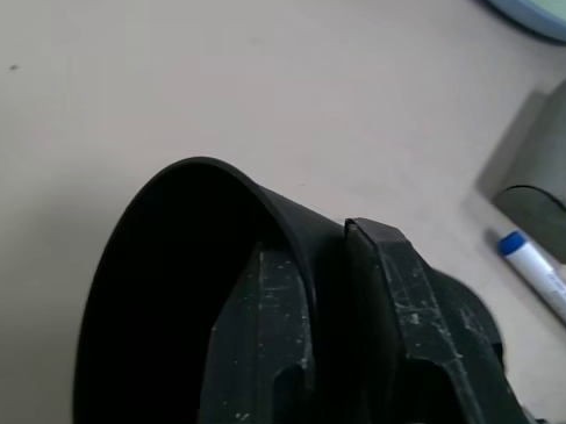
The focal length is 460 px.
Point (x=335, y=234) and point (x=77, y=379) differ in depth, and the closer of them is point (x=335, y=234).
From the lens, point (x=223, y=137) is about 0.19 metres away.
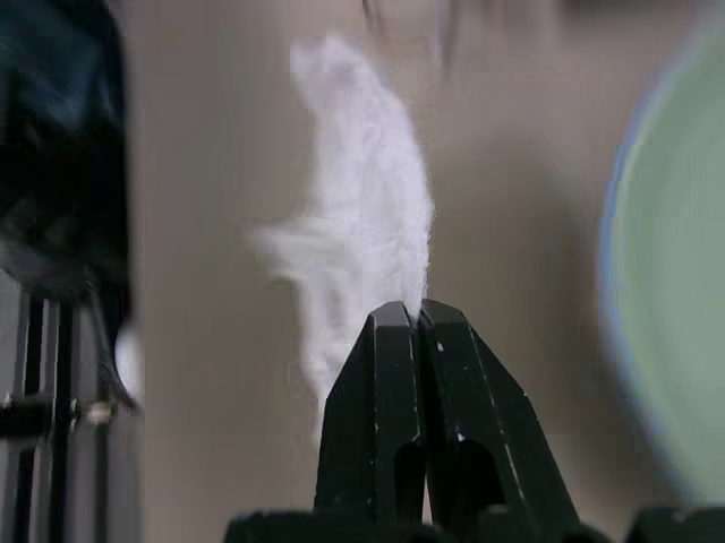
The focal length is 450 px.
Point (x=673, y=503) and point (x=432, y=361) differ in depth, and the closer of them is point (x=432, y=361).
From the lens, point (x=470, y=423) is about 0.06 metres away.
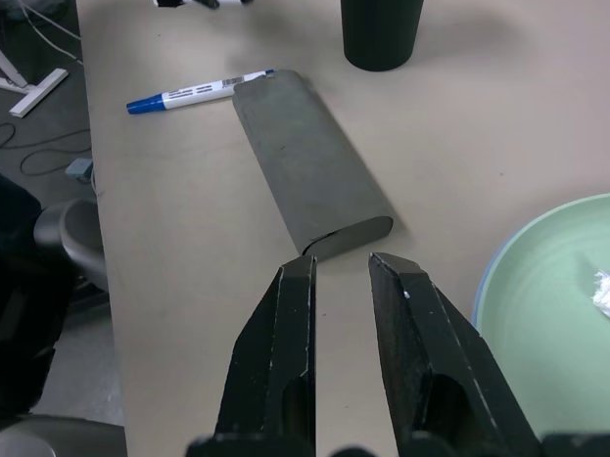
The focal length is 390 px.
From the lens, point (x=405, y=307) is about 0.06 metres away.
